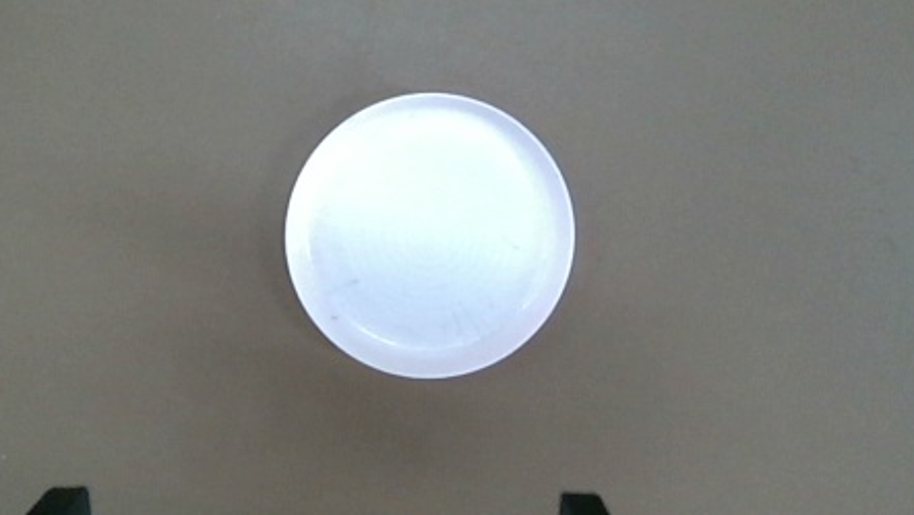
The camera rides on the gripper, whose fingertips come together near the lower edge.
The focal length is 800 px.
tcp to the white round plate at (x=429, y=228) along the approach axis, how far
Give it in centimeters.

36.4 centimeters from the fingertips.

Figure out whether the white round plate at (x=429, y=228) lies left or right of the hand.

Right for the white round plate at (x=429, y=228).

